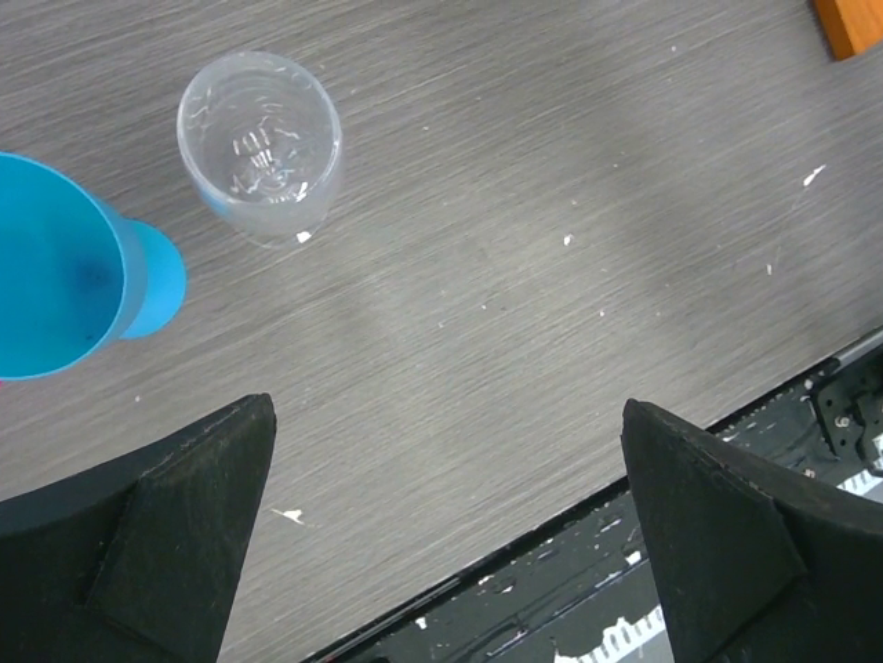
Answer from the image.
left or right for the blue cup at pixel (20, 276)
left
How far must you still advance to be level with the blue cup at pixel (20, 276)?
roughly 0.124 m
